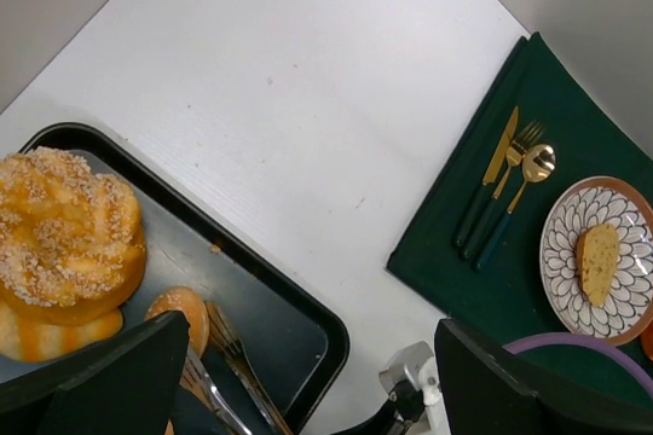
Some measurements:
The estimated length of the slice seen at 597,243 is 9.8 cm.
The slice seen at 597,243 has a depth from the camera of 56.6 cm.
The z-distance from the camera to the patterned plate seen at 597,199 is 58.8 cm.
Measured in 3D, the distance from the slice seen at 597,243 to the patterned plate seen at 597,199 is 6.1 cm.
